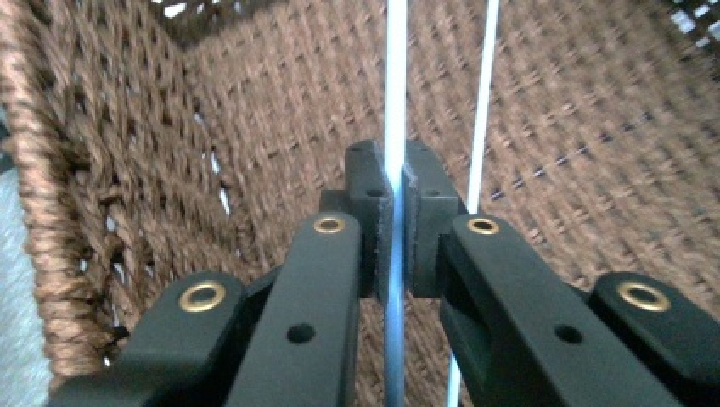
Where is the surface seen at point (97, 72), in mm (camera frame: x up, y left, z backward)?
(42, 84, -117)

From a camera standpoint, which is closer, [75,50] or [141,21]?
[75,50]

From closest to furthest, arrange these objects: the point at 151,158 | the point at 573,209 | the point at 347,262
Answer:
the point at 347,262 → the point at 151,158 → the point at 573,209

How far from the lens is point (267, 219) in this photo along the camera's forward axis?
19.0cm

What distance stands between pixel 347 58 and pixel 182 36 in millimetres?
102

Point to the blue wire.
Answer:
[394,102]

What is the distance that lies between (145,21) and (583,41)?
227 mm

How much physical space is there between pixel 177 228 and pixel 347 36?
0.146m

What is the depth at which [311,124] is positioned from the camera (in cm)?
20.1

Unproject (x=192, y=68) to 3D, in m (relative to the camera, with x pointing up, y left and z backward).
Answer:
(0.080, 0.099, -0.217)

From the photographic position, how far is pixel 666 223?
168 mm

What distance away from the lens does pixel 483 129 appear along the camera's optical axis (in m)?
0.187

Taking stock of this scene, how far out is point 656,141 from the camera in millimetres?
178

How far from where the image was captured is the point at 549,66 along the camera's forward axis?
194 mm

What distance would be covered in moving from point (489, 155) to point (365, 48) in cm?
9.2

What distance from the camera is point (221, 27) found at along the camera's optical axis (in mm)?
224

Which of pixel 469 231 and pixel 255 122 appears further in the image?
pixel 255 122

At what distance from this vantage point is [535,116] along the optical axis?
0.618ft
